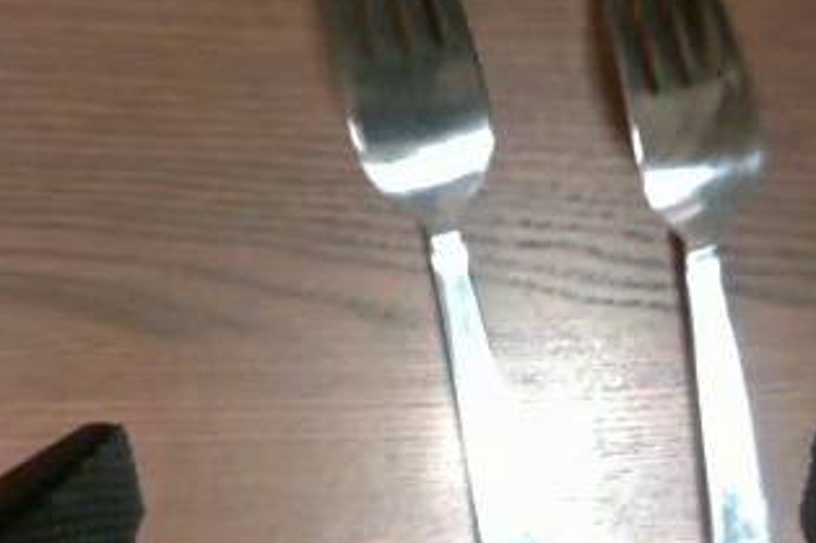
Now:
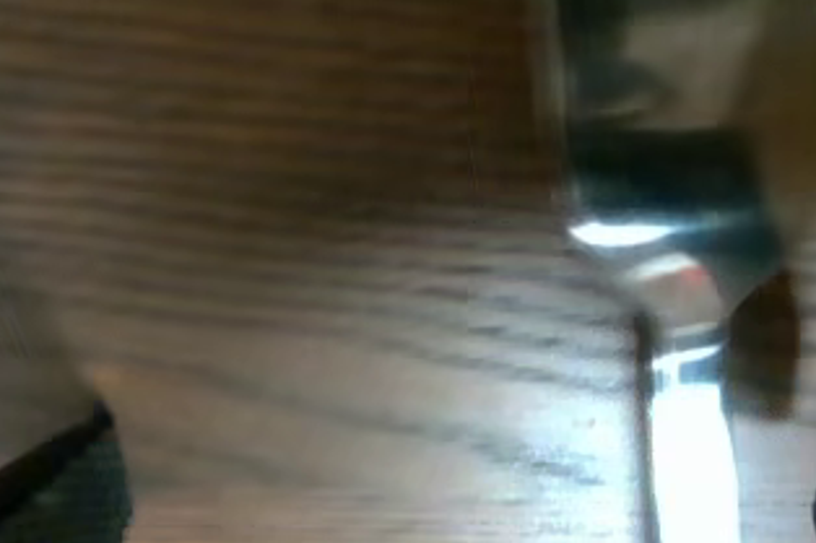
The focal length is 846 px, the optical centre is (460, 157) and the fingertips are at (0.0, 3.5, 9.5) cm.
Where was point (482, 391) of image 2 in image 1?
[347, 272]
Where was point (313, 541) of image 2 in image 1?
[262, 364]
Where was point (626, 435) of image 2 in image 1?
[426, 295]
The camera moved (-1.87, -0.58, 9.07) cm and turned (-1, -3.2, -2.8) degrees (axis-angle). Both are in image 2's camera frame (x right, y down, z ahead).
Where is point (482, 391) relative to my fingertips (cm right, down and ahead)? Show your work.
Same point in image 1: (347, 272)
Lens distortion: small
With the camera's turn undone = (347, 272) rotated by (1, 3.2, 2.8) degrees = (390, 252)
Disparity in y = 252 - 391 = -139 px
Pixels from centre = 252 - 157 = 95 px
Depth = (focal length × move down - pixels from centre × move ahead) / disparity = (846 × (-0.58) - 95 × 9.07) / (-139) = (-490.68 - 861.65) / (-139) = -1352.33 / (-139) = 9.7 cm
Right of the camera = (x - centre x) × depth / focal length = (482 - 460) × 9.7 / 846 = 0.3 cm
Down from the camera = (y - centre y) × depth / focal length = (391 - 157) × 9.7 / 846 = 2.7 cm
From the fingertips = (right, down, depth) - fingertips = (0.3, 2.7, 9.7) - (0.0, 3.5, 9.5) = (0.3, -0.8, 0.2) cm
Is that point where the fingertips would close? maybe
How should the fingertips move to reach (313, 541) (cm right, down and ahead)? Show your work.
Same point in image 1: (262, 364)
Lens distortion: small
With the camera's turn undone = (262, 364) rotated by (1, 3.2, 2.8) degrees = (303, 338)
Disparity in y = 338 - 541 = -203 px
Pixels from centre = 338 - 157 = 181 px
Depth = (focal length × move down - pixels from centre × move ahead) / disparity = (846 × (-0.58) - 181 × 9.07) / (-203) = (-490.68 - 1641.67) / (-203) = -2132.35 / (-203) = 10.5 cm
Right of the camera = (x - centre x) × depth / focal length = (313 - 460) × 10.5 / 846 = -1.8 cm
Down from the camera = (y - centre y) × depth / focal length = (541 - 157) × 10.5 / 846 = 4.8 cm
From the fingertips = (right, down, depth) - fingertips = (-1.8, 4.8, 10.5) - (0.0, 3.5, 9.5) = (-1.8, 1.3, 1.0) cm
Is that point where the fingertips would close? maybe
